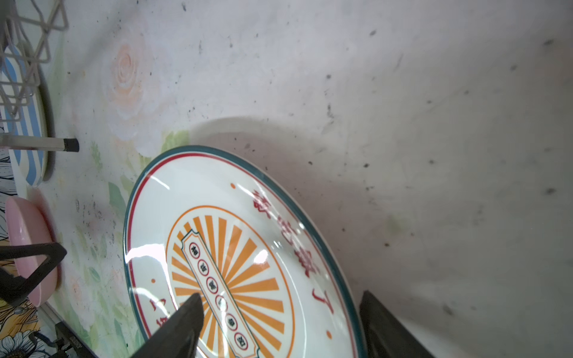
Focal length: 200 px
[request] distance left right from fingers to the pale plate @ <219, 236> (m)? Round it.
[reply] left: 0.04 m
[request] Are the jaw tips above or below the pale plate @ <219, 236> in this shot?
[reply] below
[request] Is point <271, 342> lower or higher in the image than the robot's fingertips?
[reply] lower
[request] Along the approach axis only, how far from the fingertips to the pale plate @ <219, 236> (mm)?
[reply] 46 mm
